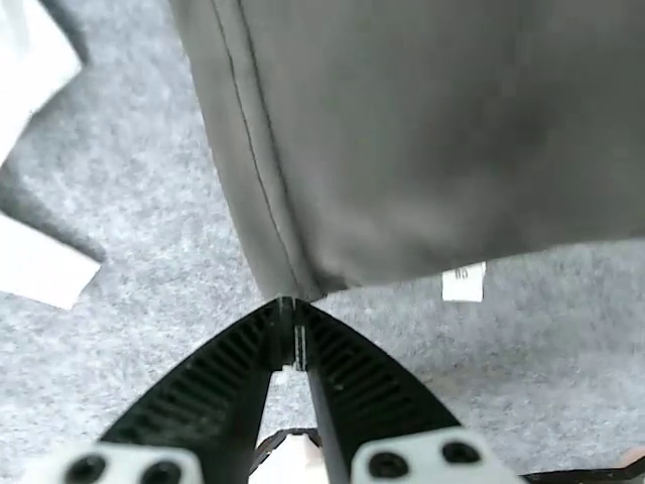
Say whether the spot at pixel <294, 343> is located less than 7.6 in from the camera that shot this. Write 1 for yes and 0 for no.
1
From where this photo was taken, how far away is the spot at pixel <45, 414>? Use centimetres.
About 22.6 cm from the camera.
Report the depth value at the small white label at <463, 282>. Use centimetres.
Depth: 18.7 cm.
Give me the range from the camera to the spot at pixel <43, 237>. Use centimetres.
Maybe 16.0 cm.
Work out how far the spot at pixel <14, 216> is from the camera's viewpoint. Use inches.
Estimated at 6.4 in.
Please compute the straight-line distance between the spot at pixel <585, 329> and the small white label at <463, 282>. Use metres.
About 0.065 m.
